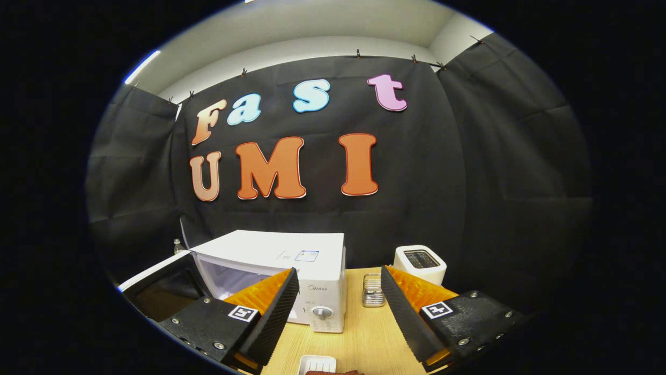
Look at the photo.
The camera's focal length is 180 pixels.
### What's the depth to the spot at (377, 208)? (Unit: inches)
26.8 inches

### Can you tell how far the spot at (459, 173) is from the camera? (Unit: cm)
65.8 centimetres

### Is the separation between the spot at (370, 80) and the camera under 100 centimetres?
yes

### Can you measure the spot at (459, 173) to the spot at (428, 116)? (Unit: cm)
34.9 centimetres

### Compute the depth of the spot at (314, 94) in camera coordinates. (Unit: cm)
71.4 centimetres

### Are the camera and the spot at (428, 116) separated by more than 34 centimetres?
yes

